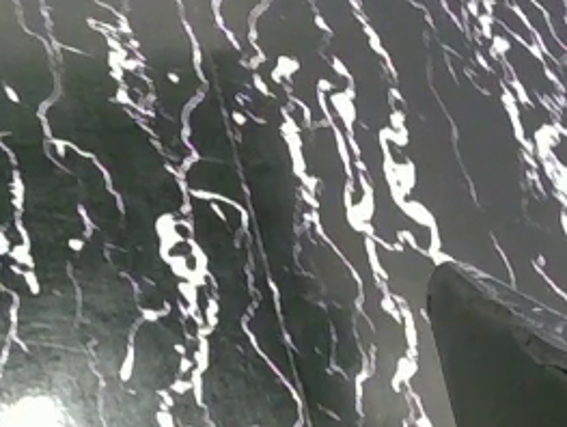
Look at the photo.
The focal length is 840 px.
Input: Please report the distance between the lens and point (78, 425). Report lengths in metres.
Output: Somewhere near 0.439 metres.
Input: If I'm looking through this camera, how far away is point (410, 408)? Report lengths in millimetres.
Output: Roughly 533 millimetres from the viewpoint.
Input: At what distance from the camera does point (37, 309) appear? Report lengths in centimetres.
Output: About 44.6 centimetres.
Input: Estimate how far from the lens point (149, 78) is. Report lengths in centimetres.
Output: 51.3 centimetres, roughly.
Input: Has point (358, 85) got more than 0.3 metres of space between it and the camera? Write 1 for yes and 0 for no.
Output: 1
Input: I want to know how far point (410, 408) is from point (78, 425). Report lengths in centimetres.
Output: Looks like 20.8 centimetres.
